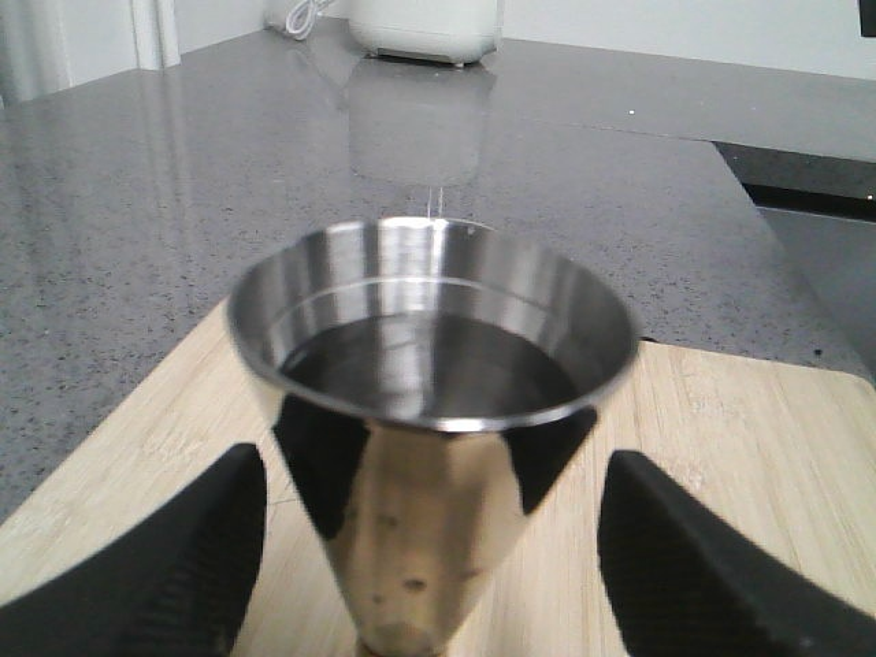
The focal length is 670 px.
> What forward advance puts the fingertips level with the jigger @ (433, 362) in inches? Digits only.
0.7
> If the end effector should aim straight at the jigger, what in-plane move is needed in inches? Digits only. Use signs: + is right and up.
(0.0, 0.6)
